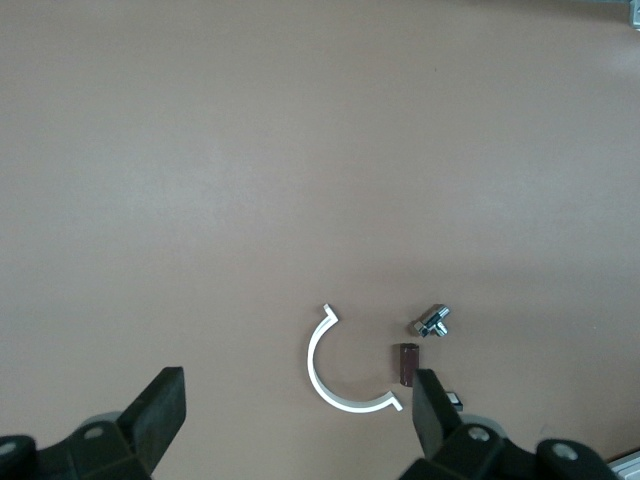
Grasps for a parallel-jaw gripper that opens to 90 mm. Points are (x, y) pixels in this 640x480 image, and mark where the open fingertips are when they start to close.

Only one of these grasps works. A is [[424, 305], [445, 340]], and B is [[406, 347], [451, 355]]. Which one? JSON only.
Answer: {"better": "A", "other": "misses"}

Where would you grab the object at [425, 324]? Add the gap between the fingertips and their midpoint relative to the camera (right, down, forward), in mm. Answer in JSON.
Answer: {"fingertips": [[423, 308], [443, 338]], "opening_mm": 59, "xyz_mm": [175, 125, 611]}

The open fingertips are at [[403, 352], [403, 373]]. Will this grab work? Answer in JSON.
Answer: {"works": false, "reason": "too_narrow"}

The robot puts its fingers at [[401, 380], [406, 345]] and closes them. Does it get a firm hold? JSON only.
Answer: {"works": false, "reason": "too_narrow"}

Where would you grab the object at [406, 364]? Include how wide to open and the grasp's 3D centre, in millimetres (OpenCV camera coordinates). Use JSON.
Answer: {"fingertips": [[392, 363], [422, 362]], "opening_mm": 47, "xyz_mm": [133, 188, 612]}

